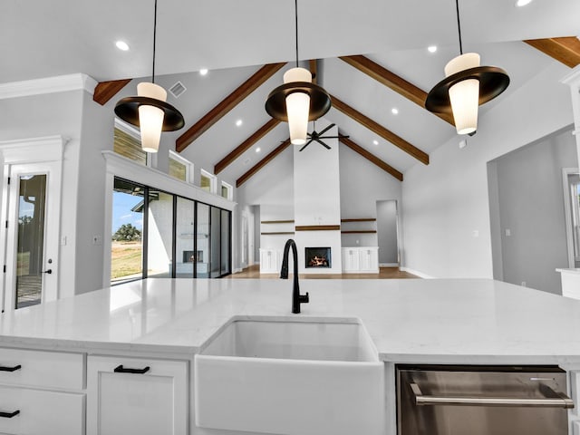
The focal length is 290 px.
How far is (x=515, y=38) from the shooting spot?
253 centimetres

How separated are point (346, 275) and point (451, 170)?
143 inches

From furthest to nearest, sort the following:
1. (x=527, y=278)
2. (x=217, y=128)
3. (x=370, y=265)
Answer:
(x=370, y=265), (x=217, y=128), (x=527, y=278)

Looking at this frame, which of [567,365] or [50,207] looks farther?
[50,207]

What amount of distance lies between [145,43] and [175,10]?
1.85 feet

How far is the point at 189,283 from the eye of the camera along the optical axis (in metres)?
1.94

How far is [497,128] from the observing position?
13.2ft

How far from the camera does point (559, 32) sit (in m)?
2.45

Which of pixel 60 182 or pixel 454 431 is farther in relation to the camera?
pixel 60 182

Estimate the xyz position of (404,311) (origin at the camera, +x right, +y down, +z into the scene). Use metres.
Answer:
(0.45, 0.37, 1.14)

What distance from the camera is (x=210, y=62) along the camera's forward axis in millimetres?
2865

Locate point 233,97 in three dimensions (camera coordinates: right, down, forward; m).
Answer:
(-1.04, -2.20, 5.27)

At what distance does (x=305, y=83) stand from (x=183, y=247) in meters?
5.05

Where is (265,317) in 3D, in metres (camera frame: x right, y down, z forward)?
(-0.09, 0.39, 1.13)

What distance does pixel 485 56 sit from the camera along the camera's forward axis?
11.5ft

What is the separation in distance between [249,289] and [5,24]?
3.18 metres

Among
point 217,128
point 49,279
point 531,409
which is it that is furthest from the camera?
point 217,128

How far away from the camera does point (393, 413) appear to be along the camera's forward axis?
2.41 feet

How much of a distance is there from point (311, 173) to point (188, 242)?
3.94m

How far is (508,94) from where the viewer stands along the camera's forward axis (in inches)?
148

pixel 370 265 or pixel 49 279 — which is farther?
pixel 370 265

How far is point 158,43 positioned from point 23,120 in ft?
6.46

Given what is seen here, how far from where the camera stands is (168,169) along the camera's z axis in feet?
17.1
